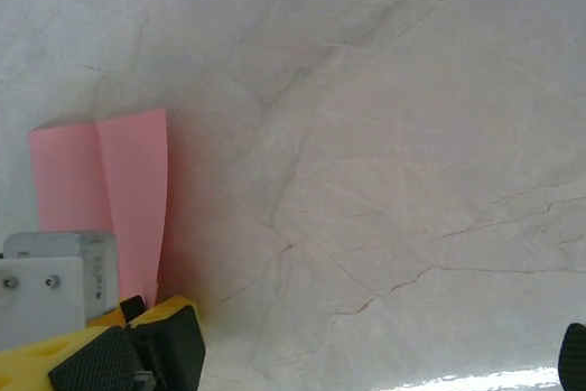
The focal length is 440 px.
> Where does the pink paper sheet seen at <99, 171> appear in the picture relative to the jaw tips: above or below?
above
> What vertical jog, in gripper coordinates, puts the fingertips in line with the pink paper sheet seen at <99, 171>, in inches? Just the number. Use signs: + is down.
2.5
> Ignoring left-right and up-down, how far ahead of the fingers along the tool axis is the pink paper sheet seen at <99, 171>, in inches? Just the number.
8.9
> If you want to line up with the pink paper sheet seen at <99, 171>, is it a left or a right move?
left
